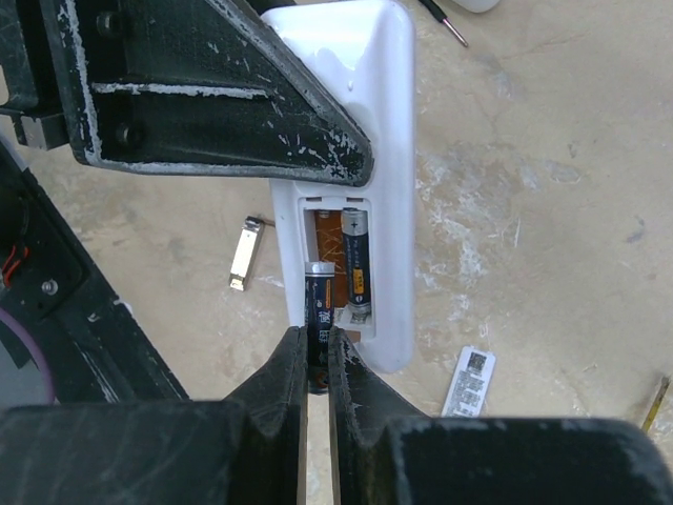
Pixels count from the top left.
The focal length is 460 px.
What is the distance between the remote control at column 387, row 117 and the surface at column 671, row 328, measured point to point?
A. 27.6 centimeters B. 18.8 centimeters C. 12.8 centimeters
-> A
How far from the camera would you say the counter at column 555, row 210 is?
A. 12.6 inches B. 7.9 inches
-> A
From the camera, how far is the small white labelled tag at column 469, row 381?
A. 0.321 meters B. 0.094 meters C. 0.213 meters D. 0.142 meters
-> A
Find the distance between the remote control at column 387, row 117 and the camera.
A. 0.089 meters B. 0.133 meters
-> B
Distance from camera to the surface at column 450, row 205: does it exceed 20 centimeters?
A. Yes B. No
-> A
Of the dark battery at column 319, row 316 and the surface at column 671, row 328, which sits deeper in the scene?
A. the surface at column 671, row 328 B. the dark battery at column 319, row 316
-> A
